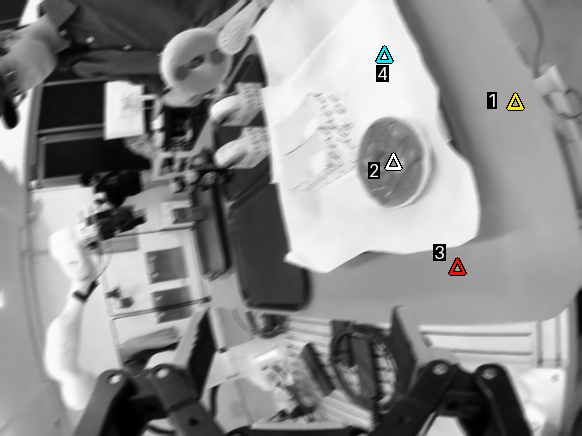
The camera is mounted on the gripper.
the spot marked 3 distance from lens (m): 0.308
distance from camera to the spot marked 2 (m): 0.317
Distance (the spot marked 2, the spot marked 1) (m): 0.137
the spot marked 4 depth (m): 0.342
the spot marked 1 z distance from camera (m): 0.228
